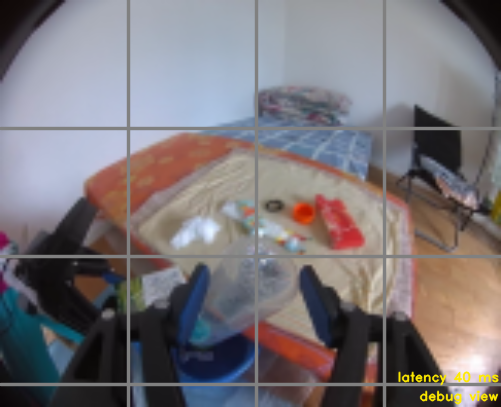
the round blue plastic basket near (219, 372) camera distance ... 38 cm
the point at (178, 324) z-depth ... 6 cm
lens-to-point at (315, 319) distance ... 8 cm
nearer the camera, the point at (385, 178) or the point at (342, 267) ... the point at (342, 267)
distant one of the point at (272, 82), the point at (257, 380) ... the point at (272, 82)
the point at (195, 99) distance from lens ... 98 cm
